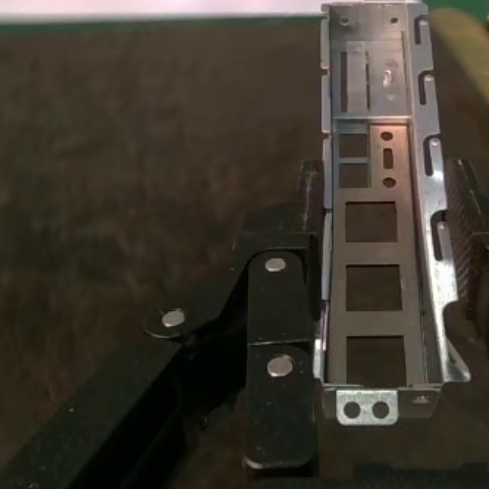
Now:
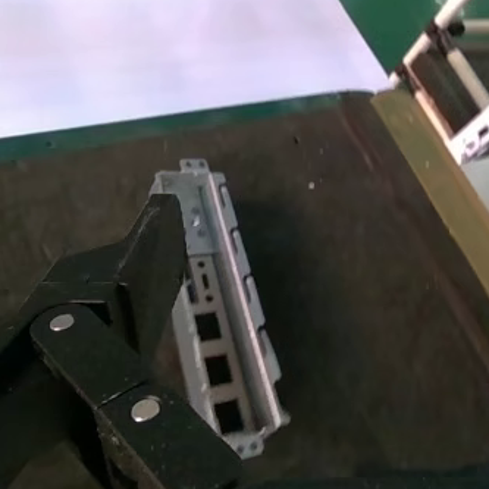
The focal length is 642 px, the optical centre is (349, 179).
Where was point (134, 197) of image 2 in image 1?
[194, 71]
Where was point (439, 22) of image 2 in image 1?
out of view
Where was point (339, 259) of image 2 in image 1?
hidden
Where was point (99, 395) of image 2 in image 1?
on the gripper
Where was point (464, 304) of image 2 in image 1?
out of view
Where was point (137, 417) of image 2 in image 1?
on the gripper
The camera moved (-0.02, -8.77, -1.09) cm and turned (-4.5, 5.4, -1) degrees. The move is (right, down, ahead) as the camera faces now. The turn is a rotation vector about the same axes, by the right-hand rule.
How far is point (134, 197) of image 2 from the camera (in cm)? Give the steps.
Same point in image 1: (194, 71)
Lens distortion: small
Corrected for the turn = (194, 71) rotated by (4.5, -5.4, 1) degrees = (127, 11)
Disparity in y = 11 − 197 = -186 px
Pixels from centre = 11 − 179 = -168 px
Depth = (focal length × move down − pixels from centre × move ahead) ÷ disparity = (642 × (-8.77) − (-168) × (-1.09)) ÷ (-186) = (-5630.34 − 183.12) ÷ (-186) = -5813.46 ÷ (-186) = 31.3 cm
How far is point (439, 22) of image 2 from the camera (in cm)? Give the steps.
Same point in image 1: out of view, so can't triangulate
Estimated depth ≈ 117.2 cm
